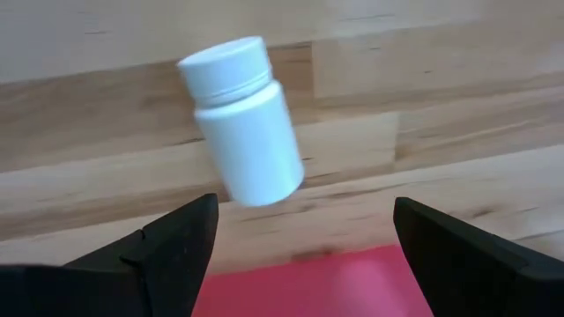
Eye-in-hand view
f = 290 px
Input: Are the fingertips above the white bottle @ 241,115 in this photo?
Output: no
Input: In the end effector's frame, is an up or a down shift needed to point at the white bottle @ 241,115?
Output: up
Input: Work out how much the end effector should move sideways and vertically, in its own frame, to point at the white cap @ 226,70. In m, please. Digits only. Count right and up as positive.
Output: (-0.032, 0.051)
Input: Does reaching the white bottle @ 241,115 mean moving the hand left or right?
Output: left
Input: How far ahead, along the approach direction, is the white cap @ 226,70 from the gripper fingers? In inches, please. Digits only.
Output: 0.6
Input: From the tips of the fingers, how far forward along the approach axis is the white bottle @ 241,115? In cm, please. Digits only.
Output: 1.7
